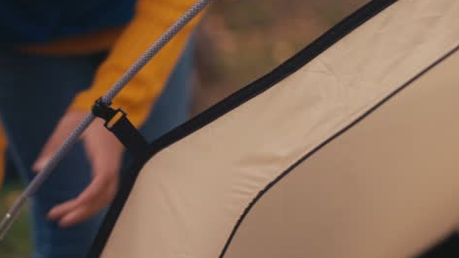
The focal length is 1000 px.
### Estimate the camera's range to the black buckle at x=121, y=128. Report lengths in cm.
Looking through the camera, the black buckle at x=121, y=128 is about 97.8 cm away.

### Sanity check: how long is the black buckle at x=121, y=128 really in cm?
In the real world, the longest dimension of the black buckle at x=121, y=128 is about 7.0 cm.

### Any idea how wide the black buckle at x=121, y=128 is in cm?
For the black buckle at x=121, y=128, the width is 2.0 cm.

